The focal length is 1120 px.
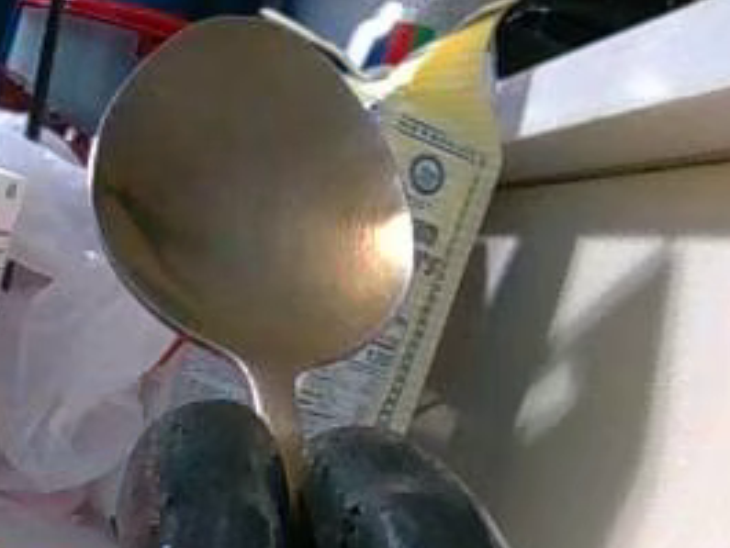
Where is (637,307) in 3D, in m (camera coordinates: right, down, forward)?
(0.095, 0.013, 0.415)

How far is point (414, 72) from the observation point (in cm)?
40.0

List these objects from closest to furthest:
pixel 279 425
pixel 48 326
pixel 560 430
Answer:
pixel 279 425
pixel 48 326
pixel 560 430

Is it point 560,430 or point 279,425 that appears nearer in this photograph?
point 279,425

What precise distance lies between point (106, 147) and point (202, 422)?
51 mm

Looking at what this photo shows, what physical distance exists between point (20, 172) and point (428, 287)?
5.92 inches

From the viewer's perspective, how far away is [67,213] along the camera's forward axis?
0.355 meters

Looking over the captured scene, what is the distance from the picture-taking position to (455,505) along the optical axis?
7.5 centimetres

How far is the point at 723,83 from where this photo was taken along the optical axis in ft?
1.109

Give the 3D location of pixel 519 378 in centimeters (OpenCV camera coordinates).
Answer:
(6.4, 4.5, 48.6)

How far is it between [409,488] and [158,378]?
0.320 meters

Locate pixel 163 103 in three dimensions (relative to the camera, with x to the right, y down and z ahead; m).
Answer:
(-0.024, -0.020, 0.134)

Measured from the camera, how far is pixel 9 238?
0.346 metres

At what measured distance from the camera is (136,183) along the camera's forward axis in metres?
0.130

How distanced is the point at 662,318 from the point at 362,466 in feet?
1.078

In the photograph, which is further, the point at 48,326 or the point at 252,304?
the point at 48,326

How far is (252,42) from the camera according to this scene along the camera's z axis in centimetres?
14.1

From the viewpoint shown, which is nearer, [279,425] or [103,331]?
[279,425]

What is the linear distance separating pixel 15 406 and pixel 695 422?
0.217 meters

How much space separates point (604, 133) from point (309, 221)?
0.309 meters

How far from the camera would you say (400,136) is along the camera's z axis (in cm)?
39.4

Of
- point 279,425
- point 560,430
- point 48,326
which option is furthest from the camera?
point 560,430

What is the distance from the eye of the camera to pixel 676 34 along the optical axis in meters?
0.378
